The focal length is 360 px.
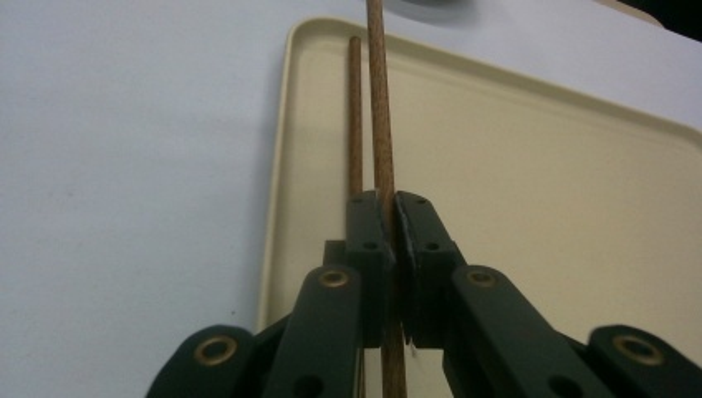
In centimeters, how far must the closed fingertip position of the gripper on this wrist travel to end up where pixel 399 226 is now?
2.1

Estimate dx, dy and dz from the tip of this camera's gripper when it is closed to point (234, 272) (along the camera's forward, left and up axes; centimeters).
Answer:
(2.7, 5.5, -2.1)

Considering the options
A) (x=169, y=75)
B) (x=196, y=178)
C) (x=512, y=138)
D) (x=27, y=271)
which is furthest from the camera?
(x=512, y=138)

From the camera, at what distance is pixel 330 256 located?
8.3 cm

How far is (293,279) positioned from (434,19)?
0.243m

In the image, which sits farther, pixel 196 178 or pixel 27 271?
pixel 196 178

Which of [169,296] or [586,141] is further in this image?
[586,141]

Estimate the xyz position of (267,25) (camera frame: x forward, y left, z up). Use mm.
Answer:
(215, 50, 104)

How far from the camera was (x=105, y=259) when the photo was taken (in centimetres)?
12.8

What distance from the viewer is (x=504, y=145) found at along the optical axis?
23.0cm

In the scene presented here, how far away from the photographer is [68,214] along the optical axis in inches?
5.11

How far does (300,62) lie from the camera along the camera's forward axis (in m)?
0.200

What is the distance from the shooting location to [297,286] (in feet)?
0.467

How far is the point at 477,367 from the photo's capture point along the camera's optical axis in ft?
0.204

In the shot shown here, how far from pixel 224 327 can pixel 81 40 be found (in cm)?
17.7

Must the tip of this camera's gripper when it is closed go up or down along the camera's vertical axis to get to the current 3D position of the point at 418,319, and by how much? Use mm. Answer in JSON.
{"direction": "down", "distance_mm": 18}

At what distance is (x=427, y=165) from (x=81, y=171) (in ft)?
0.521

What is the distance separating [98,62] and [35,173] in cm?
6.2

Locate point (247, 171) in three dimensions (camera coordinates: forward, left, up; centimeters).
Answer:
(16.3, 4.7, 1.2)

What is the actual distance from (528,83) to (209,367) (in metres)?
0.282

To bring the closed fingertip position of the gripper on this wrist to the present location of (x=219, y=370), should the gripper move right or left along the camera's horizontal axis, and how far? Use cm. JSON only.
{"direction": "left", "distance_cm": 2.9}

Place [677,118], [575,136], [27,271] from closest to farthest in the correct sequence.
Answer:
[27,271]
[575,136]
[677,118]

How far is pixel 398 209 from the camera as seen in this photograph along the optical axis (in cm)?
9.8

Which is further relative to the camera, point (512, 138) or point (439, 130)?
point (512, 138)

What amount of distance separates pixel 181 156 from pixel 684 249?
31.9cm

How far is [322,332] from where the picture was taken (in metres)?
0.057

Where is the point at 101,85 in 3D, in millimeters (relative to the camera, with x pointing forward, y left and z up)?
(159, 111, 51)
